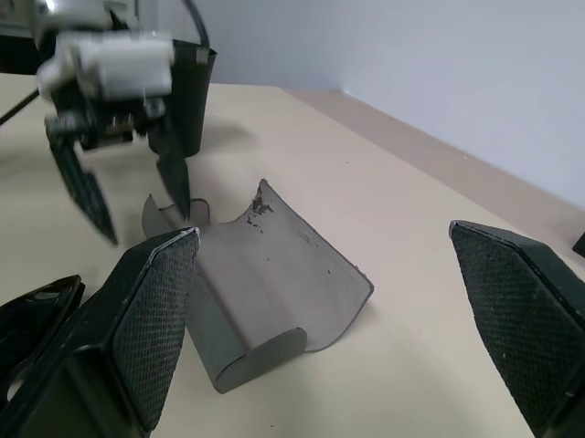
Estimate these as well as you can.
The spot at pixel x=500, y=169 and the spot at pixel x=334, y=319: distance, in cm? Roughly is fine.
Somewhere around 54 cm.
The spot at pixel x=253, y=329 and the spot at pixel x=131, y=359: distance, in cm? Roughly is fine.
Somewhere around 18 cm.
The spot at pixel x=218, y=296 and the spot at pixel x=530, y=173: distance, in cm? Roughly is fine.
Somewhere around 59 cm.
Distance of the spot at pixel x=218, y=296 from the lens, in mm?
I'd estimate 252 mm.
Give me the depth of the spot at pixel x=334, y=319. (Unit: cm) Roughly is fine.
The camera is 25 cm from the spot at pixel x=334, y=319.
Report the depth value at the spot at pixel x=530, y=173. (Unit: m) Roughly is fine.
It's about 0.60 m away.
